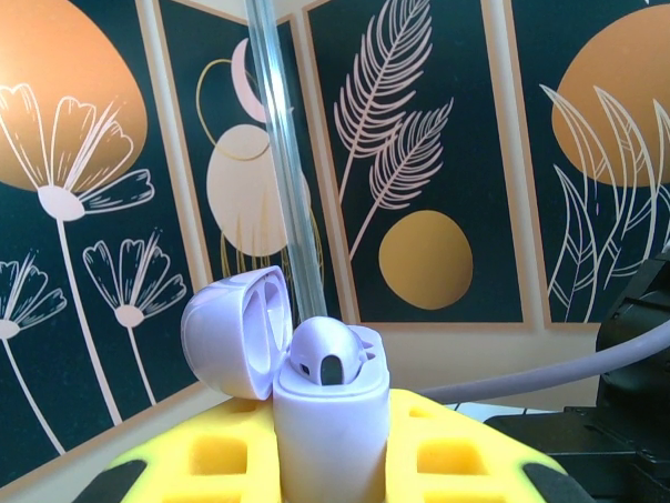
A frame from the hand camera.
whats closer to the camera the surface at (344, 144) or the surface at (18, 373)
The nearer one is the surface at (18, 373).
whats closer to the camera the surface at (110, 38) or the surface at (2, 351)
The nearer one is the surface at (2, 351).
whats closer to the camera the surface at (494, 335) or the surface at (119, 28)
The nearer one is the surface at (119, 28).
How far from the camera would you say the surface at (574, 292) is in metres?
The surface at (574, 292) sits about 0.672m away.
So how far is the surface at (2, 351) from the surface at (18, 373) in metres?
The distance is about 0.031m.
